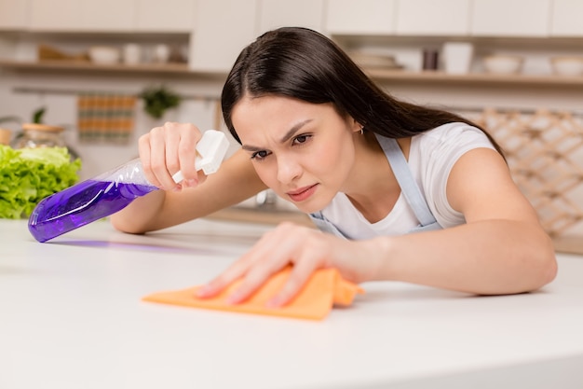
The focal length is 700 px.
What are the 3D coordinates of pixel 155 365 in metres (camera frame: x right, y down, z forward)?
(-0.08, 0.10, 0.40)

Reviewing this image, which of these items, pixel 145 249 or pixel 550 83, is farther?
pixel 550 83

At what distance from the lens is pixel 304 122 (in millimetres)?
1011

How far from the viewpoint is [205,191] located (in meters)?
1.43

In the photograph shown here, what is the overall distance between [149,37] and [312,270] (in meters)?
3.84

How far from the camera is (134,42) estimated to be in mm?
4262

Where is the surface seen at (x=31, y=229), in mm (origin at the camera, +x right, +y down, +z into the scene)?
(-378, 51, 1017)

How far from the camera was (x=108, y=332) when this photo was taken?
47 cm

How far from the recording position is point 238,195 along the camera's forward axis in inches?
59.1

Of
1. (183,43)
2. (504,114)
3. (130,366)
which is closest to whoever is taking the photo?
(130,366)

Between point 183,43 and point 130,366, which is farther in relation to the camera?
point 183,43

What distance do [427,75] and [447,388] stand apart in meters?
3.13

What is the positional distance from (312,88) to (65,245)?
1.38ft

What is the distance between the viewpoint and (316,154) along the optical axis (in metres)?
1.03

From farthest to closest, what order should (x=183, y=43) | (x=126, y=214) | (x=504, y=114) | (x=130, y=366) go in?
(x=183, y=43)
(x=504, y=114)
(x=126, y=214)
(x=130, y=366)

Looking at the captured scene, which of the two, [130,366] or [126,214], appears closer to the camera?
[130,366]

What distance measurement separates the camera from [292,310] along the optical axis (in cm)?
56

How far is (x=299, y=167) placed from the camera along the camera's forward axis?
103 centimetres

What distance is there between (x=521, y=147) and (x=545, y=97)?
0.47 m

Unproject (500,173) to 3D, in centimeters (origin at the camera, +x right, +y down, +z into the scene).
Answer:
(29, -3, 97)

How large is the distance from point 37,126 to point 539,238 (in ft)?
4.04

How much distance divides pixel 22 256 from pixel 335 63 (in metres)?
0.53

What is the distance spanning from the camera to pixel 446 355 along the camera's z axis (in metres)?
0.47
